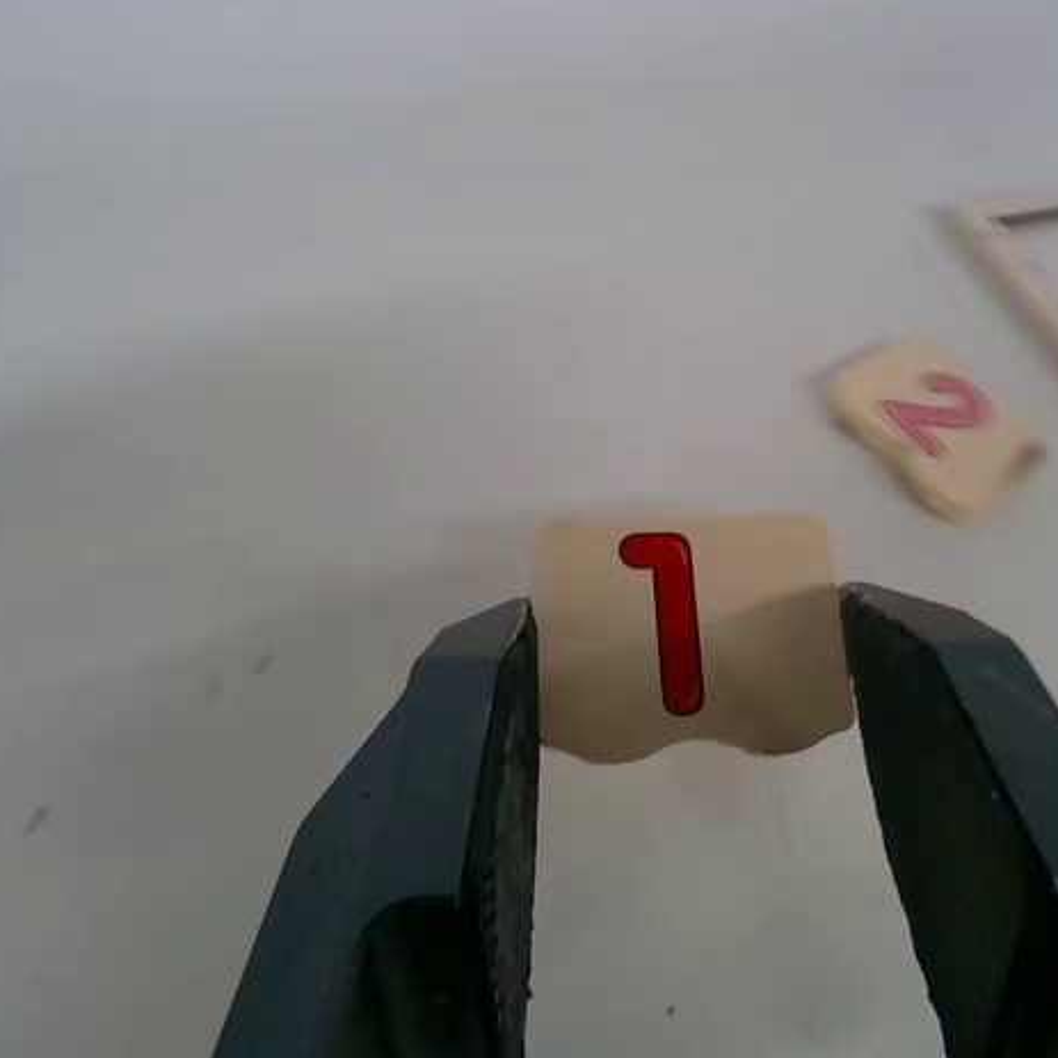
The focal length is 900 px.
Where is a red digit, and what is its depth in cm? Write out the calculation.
Pixel: (661, 551)
Endpoints: (650, 534), (701, 709)
Span in pixels = sqrt((701 - 650)^2 + (709 - 534)^2) = 182 px
True span: about 2.0 cm
Distance from the camera = focal length * true span / span in pixels = 900 * 2.0 / 182 = 9.9 cm
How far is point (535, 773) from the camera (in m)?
0.093
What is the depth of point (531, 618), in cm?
9.8
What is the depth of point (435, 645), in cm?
8.6
